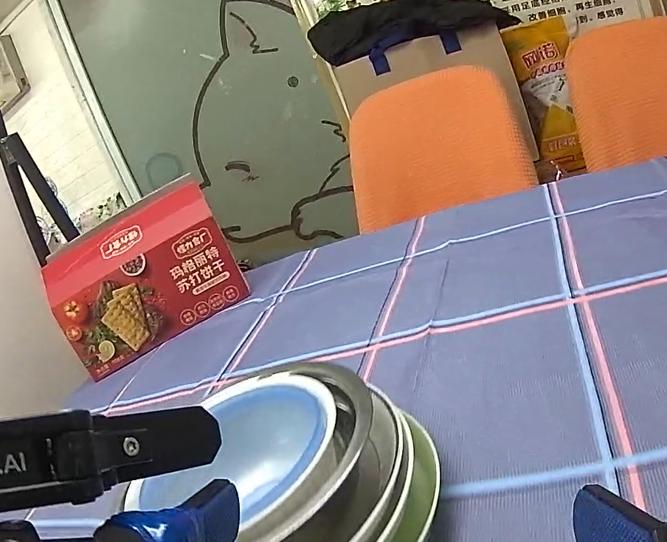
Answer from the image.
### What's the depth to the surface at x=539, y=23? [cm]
126.1 cm

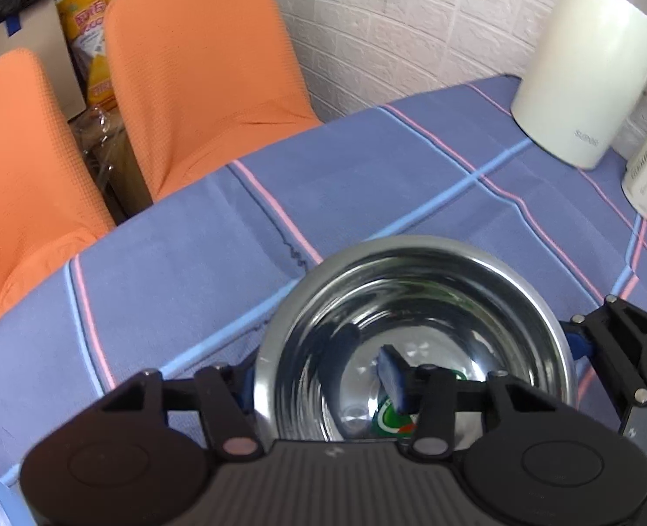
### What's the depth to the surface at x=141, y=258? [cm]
18.9 cm

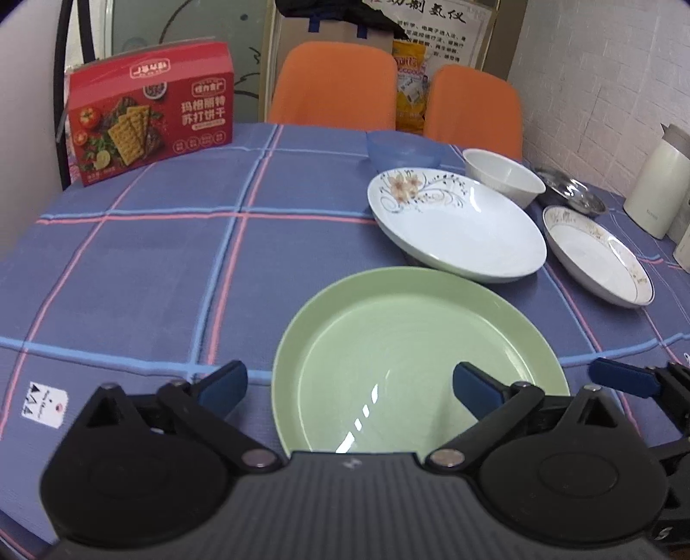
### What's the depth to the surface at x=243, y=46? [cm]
103.7 cm

